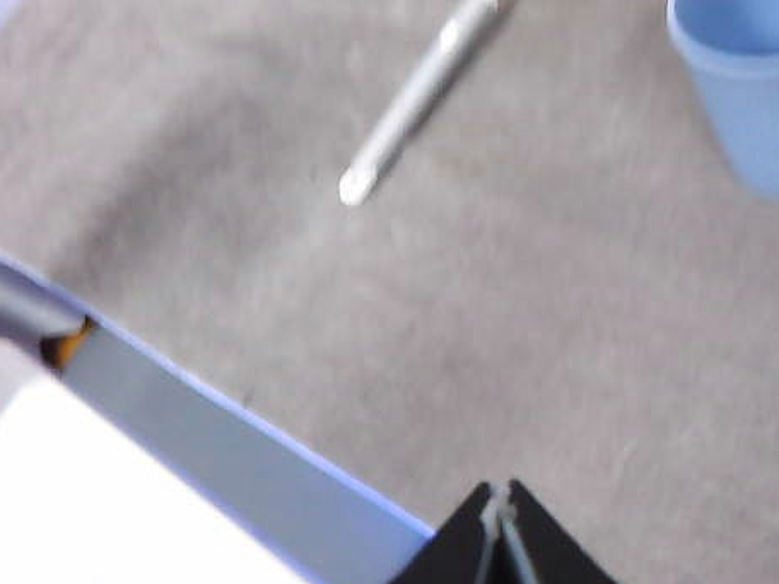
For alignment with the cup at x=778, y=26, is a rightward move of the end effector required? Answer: Yes
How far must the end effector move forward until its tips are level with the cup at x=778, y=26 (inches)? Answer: Roughly 10 inches ahead of the tips.
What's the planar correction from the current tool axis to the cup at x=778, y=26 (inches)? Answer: It's 5 inches right and 3 inches up.
